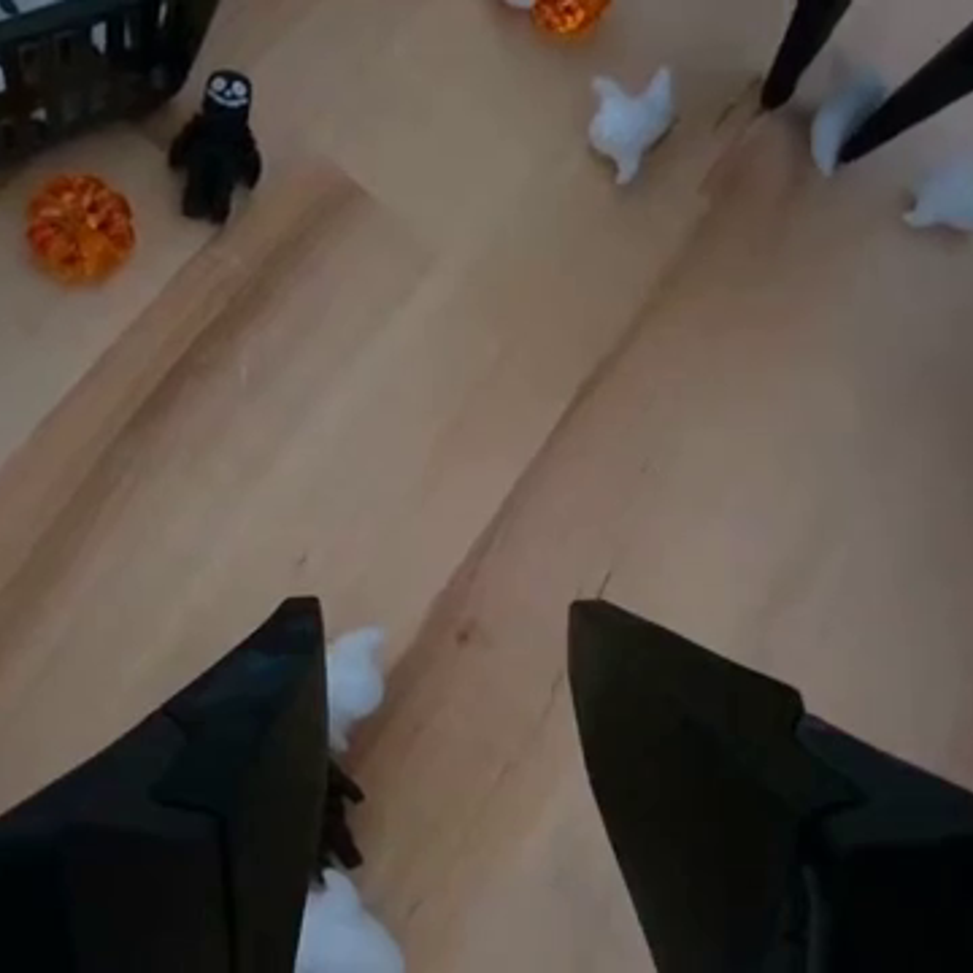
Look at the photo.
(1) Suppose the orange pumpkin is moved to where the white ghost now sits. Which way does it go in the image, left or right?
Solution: Right.
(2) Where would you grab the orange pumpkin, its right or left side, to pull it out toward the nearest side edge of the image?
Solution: Left.
